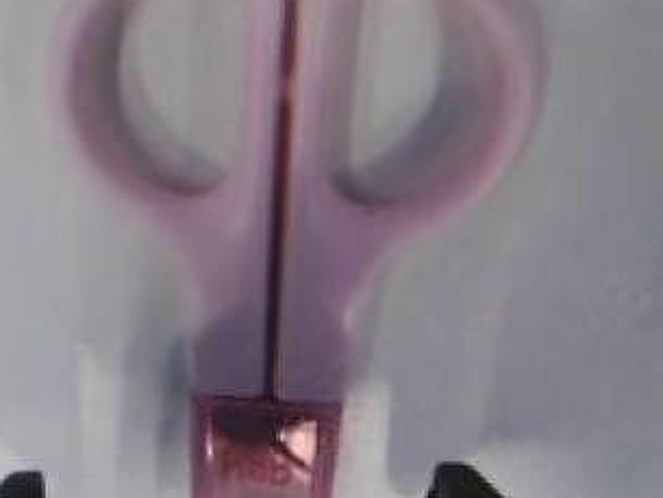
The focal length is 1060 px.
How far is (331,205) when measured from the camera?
4.86 inches

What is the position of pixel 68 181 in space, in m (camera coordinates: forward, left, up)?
(0.125, 0.031, 0.008)

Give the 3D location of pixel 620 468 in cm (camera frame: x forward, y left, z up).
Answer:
(13.6, -3.6, -2.7)

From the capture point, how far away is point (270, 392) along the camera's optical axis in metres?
0.13

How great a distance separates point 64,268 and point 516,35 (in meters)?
0.06

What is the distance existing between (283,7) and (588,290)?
0.161 ft

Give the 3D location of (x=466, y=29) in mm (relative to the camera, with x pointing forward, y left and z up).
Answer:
(121, -15, 24)

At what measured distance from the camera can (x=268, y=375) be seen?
0.421 ft

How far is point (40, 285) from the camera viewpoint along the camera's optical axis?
0.422 feet

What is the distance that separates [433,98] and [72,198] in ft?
0.14

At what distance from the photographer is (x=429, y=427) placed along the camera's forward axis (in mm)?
135

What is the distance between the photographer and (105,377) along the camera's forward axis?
0.432 feet

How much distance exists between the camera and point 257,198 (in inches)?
4.84

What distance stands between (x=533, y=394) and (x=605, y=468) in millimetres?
14

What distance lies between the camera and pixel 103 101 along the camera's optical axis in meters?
0.12

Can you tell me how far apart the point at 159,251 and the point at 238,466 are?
2.8 cm

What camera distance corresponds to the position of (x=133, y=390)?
132 millimetres

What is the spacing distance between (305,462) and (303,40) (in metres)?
0.05
